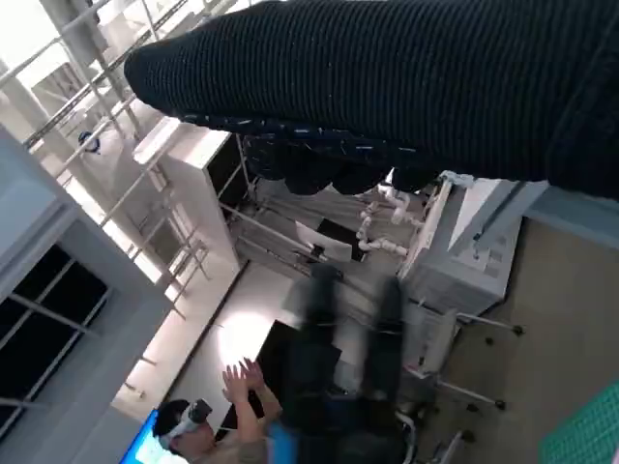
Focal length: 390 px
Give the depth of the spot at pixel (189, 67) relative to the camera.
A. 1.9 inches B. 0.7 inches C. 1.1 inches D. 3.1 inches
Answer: D.
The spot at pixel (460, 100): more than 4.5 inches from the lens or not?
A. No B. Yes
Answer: A.
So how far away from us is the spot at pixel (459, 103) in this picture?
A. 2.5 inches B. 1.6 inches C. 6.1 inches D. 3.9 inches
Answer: A.
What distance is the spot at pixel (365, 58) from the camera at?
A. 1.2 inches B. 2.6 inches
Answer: B.
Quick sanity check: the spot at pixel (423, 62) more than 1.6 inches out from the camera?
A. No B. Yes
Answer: B.
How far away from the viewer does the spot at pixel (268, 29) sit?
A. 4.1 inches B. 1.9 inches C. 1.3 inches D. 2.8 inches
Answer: D.
